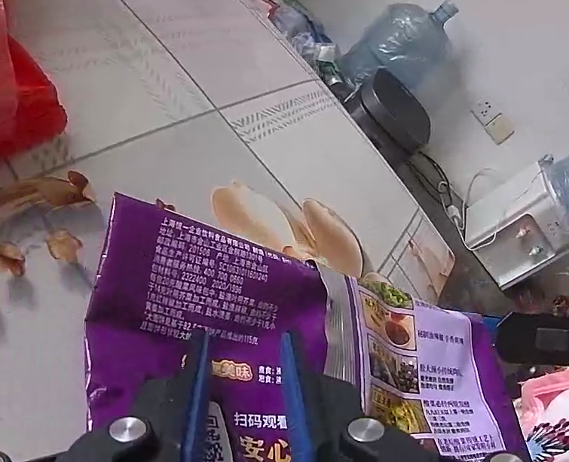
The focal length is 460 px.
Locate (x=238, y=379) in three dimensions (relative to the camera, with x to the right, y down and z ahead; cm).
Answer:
(-1.2, 4.0, 12.1)

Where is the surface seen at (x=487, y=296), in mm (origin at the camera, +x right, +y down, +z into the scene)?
(714, 225, 1502)

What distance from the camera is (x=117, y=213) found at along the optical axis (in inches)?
4.90

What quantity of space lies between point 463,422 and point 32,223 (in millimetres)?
166

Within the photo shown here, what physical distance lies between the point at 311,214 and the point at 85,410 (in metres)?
0.13

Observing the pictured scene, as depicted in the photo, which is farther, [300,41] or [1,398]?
[300,41]

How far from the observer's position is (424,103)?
1658 mm

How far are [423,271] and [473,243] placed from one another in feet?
4.76

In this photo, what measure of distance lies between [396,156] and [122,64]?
1148 mm

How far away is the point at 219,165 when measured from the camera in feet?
0.59

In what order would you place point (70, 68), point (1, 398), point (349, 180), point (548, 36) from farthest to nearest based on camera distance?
point (548, 36)
point (349, 180)
point (70, 68)
point (1, 398)

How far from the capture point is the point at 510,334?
160 mm

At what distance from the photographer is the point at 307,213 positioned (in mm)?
198

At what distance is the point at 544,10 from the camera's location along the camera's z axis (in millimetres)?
1304

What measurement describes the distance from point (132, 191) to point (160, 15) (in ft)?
0.38

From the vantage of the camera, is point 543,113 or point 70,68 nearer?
point 70,68

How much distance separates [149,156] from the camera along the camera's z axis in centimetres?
15.7

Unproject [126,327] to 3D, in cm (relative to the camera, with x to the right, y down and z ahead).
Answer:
(-4.2, 2.6, 11.8)

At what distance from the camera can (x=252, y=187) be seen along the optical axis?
0.18m

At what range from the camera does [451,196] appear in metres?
1.70

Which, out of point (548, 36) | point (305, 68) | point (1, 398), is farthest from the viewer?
point (548, 36)

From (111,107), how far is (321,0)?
5.561ft

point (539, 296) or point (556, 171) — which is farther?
point (539, 296)
